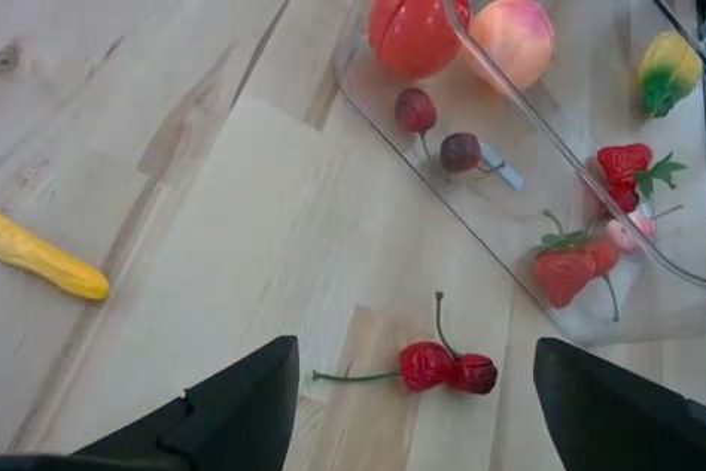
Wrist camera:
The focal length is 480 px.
Q: Tell me if the tool tip is pointed at the red cherry located at (416, 111) with no more than 4 centimeters of miss.
A: Nope.
Q: How far are the fingers' ends from the thin stem located at (395, 373)? A rough figure will do.
A: 12 centimeters.
